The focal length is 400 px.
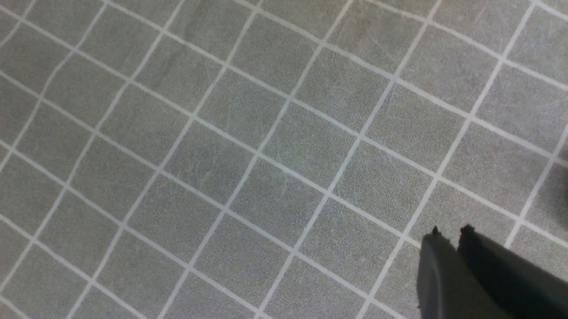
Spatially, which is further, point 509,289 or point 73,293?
point 73,293

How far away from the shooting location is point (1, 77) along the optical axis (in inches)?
10.80

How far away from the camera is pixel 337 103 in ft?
0.80

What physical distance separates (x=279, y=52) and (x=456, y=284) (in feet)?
0.65

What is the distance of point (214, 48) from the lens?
0.852 feet

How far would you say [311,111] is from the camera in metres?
0.24

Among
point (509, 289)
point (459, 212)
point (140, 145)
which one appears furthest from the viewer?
point (140, 145)

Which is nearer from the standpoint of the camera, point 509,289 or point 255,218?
point 509,289

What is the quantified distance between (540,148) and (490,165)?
2.9cm

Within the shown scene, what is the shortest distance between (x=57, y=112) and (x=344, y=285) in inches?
8.40

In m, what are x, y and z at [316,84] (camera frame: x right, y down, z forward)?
(0.015, -0.051, 0.247)

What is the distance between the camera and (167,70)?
0.26 meters

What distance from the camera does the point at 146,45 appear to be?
26.6cm

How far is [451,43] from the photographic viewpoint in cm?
24.2

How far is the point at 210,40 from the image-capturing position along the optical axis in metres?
0.26

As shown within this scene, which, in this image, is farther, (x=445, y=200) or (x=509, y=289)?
(x=445, y=200)

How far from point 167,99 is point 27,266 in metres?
0.14

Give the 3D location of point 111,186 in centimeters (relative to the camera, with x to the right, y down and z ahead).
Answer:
(-11.3, 1.2, 25.2)

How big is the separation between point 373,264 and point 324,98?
102 millimetres

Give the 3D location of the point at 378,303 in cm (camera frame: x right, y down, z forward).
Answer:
(4.8, 7.6, 22.4)

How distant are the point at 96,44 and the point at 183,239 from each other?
0.14m

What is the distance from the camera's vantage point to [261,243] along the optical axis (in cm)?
23.6

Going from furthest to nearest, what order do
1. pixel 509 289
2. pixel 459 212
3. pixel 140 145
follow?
pixel 140 145, pixel 459 212, pixel 509 289
